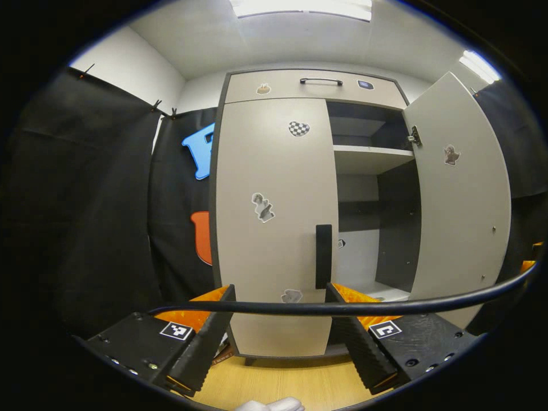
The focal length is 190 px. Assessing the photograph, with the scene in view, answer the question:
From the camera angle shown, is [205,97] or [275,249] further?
[205,97]

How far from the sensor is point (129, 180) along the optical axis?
24.96 inches

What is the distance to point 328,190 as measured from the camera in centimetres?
34.7

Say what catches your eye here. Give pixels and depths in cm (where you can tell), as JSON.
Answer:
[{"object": "black cable", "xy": [349, 307]}, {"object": "shelves", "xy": [371, 157], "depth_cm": 39.4}]

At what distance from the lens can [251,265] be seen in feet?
1.143

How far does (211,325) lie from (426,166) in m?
0.468

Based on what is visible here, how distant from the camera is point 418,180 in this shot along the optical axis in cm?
34.9

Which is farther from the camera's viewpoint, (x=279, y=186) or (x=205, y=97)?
(x=205, y=97)

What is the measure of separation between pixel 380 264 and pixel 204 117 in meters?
1.170

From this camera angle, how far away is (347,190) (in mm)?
597

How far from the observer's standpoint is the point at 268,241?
0.348m

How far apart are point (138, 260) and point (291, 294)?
735 millimetres

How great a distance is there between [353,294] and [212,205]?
31.5 cm

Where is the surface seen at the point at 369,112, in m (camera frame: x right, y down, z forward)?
(0.261, -0.295, 0.395)

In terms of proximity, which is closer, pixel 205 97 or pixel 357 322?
pixel 357 322

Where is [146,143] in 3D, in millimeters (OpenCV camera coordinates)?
(-654, -359, 719)

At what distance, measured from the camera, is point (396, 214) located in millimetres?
469

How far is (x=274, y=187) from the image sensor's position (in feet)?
1.154
